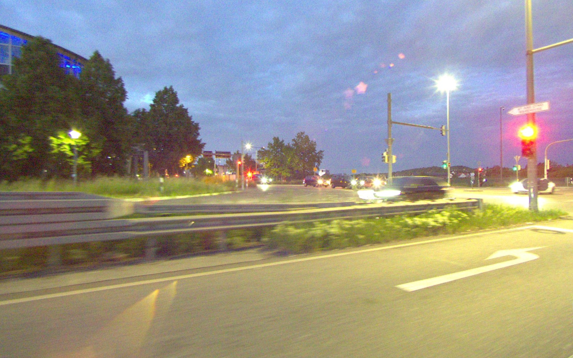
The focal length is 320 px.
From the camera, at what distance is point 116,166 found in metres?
30.1

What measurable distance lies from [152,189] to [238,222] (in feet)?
44.7

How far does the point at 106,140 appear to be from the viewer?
28114 mm

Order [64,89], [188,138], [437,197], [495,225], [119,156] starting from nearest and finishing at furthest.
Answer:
[495,225], [437,197], [64,89], [119,156], [188,138]

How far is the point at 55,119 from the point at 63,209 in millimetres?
22908

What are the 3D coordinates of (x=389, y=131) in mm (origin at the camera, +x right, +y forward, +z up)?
(8590, 26924, 3767)

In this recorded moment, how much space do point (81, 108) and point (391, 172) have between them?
88.9ft

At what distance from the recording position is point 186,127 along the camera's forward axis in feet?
141

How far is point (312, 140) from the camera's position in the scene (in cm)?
7360

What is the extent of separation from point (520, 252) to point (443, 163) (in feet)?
107

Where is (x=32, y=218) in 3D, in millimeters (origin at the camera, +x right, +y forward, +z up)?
(-3485, 4339, -517)

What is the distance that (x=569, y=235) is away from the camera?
8710mm

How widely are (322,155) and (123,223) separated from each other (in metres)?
69.4

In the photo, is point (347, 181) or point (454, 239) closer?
point (454, 239)

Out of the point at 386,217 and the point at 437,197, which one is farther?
the point at 437,197

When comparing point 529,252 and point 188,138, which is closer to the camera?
point 529,252

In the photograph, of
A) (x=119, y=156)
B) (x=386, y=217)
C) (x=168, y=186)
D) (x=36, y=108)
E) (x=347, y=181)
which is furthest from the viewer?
(x=347, y=181)

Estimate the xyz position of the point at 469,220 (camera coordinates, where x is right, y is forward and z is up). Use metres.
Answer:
(5.52, 9.84, -1.21)

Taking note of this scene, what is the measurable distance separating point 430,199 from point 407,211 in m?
3.77

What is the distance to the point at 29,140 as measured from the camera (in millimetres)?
21568

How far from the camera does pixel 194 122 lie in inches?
1852

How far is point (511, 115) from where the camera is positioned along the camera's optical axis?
13.3 m

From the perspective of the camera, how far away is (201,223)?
585 cm
